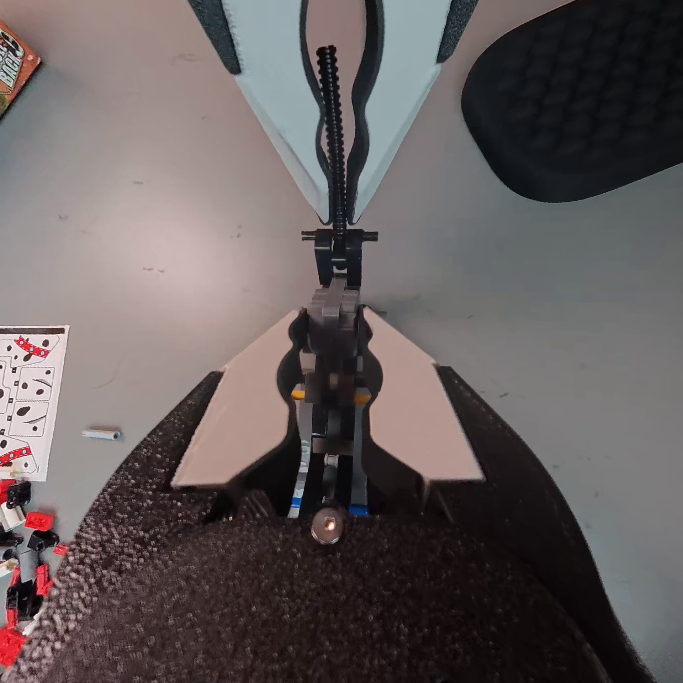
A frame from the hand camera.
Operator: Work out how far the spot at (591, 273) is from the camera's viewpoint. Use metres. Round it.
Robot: approx. 0.18 metres
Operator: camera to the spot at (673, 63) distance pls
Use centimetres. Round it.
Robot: approx. 17 centimetres
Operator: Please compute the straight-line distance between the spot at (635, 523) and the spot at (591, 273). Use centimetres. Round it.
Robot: approx. 14 centimetres
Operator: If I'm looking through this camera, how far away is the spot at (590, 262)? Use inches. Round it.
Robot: approx. 7 inches
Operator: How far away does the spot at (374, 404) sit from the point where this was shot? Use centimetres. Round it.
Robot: approx. 8 centimetres
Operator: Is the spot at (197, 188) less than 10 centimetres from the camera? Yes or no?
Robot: no
